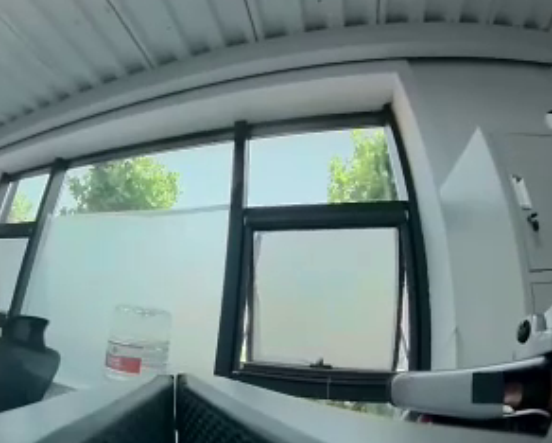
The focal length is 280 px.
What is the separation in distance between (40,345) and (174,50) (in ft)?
6.898

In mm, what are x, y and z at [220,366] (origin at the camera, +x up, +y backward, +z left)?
(-724, -1318, 244)

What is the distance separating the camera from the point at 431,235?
143.6cm

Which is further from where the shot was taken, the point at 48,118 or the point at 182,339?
the point at 48,118

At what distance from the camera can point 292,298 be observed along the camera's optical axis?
1691mm

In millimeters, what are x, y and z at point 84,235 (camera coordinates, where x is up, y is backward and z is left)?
(-103, -1912, 1497)

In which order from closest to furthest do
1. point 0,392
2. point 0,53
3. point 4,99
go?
point 0,392, point 0,53, point 4,99

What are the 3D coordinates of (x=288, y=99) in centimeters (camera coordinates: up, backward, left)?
(80.0, -188.4, -10.8)

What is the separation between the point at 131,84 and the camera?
1.847m

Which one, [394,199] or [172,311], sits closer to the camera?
[172,311]

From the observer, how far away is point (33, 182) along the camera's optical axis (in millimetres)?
2370

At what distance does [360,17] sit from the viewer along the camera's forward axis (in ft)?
5.656

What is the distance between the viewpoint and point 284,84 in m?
1.770

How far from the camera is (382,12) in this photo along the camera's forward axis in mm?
1666

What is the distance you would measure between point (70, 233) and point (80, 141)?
840mm

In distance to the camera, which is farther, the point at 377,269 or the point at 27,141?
the point at 27,141

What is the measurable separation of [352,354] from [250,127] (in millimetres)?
1618

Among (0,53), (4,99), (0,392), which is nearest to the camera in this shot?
(0,392)

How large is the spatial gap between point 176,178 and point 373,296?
5.045ft

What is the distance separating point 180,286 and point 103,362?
757 millimetres

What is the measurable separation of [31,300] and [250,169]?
82.31 inches

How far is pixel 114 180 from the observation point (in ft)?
6.994

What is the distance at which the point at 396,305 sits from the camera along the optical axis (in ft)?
5.373
